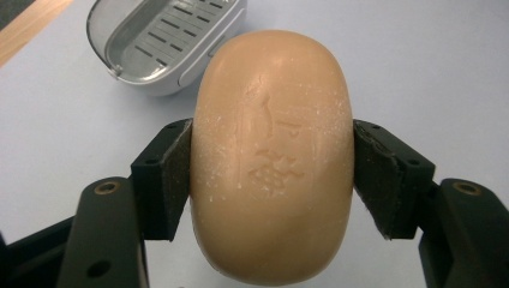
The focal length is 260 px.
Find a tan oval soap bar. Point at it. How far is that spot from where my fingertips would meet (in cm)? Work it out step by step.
Where the fingertips would meet: pixel (266, 132), depth ≈ 10.8 cm
Tan oval soap bar: pixel (273, 138), depth ≈ 7.7 cm
Forward = object depth - fingertip depth = 7.7 - 10.8 = -3.1 cm
Right of the fingertips ≈ 0.1 cm
Down from the fingertips ≈ 0.3 cm
Straight-line distance = √(forward² + right² + down²) = √((-3.1)² + 0.1² + 0.3²) = 3.1 cm
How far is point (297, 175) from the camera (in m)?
0.08
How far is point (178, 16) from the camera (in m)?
0.22
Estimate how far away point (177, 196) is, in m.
0.08
